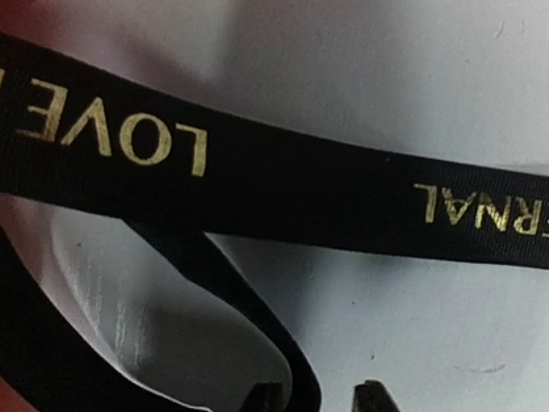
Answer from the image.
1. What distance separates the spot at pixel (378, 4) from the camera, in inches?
Approx. 4.1in
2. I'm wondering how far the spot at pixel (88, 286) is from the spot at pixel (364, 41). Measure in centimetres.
Approx. 9.7cm
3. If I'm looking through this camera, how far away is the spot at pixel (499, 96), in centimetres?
Approx. 10.5cm
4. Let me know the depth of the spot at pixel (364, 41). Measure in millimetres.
Approx. 106mm
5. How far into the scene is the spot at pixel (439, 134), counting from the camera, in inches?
Approx. 4.2in
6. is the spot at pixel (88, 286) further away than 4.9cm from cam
Yes
